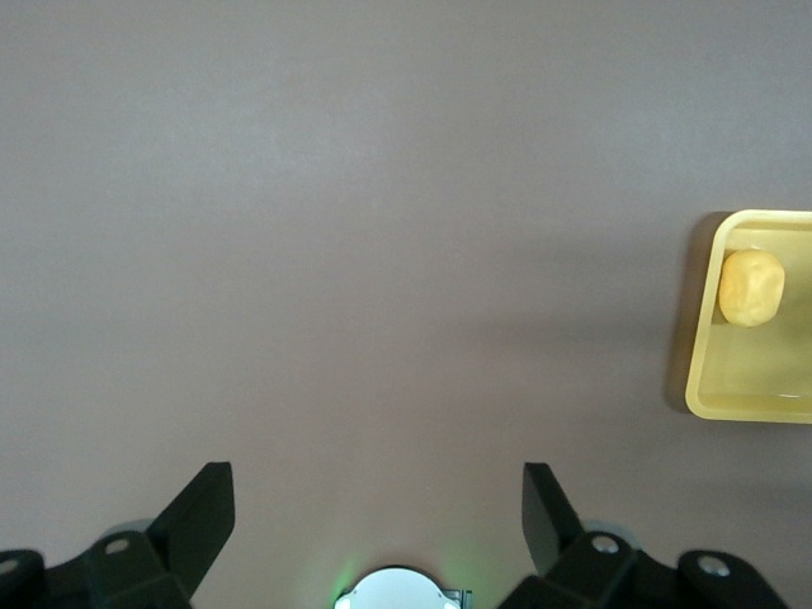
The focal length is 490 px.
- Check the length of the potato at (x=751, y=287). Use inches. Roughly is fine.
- 3 in
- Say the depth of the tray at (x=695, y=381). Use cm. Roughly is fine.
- 61 cm
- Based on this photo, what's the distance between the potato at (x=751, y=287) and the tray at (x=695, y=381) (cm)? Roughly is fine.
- 13 cm
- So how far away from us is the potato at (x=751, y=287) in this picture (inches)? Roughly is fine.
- 22 in
